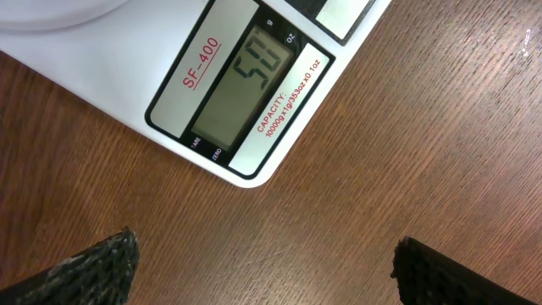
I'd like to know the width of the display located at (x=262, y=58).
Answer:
about 0.8 in
